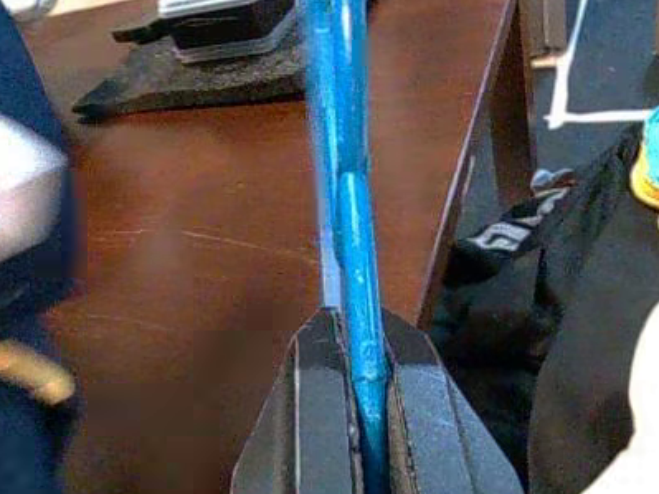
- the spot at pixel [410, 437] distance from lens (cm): 8
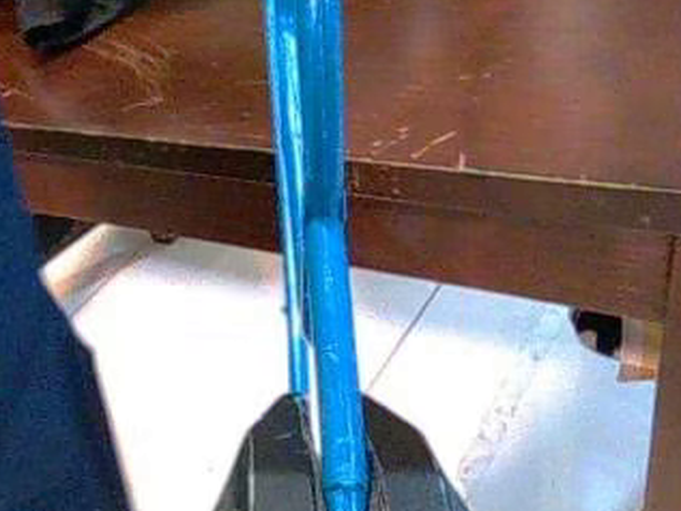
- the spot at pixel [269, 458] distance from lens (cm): 8
